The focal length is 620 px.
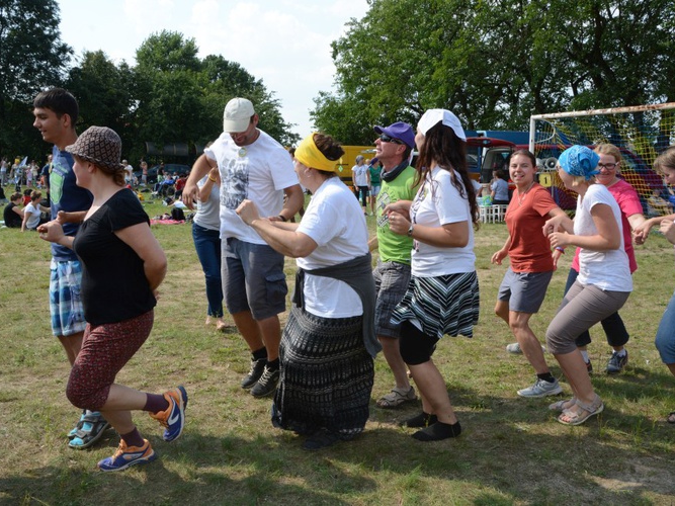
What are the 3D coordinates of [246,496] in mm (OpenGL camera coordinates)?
(-468, -1249, -3171)

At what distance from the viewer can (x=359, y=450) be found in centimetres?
372

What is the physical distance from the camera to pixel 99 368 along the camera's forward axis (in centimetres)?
312

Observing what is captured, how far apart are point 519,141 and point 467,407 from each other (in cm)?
2236

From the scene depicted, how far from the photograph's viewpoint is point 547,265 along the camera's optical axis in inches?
184

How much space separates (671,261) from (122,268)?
34.3 feet

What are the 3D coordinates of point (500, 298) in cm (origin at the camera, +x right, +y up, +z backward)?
(135, -37, -518)

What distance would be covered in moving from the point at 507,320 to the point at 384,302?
1.55 m

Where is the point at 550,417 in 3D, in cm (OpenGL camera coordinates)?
(144, -111, -423)

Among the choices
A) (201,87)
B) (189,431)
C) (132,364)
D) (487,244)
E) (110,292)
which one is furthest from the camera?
(201,87)

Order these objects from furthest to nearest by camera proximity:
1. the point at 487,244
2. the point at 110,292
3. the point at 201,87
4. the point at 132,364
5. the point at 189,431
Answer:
1. the point at 201,87
2. the point at 487,244
3. the point at 132,364
4. the point at 189,431
5. the point at 110,292

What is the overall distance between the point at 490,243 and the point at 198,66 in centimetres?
6268

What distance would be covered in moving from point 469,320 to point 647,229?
1.56m

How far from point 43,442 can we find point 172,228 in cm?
1243

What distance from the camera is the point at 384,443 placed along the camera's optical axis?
12.5 feet

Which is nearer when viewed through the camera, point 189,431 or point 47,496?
point 47,496

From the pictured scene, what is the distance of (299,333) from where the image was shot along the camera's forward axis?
365 cm

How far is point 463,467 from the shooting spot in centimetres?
352

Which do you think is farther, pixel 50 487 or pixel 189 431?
pixel 189 431

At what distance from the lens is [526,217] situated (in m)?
4.71

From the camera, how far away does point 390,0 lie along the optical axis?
33.4 metres

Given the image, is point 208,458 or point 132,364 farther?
point 132,364

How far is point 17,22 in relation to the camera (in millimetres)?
41616
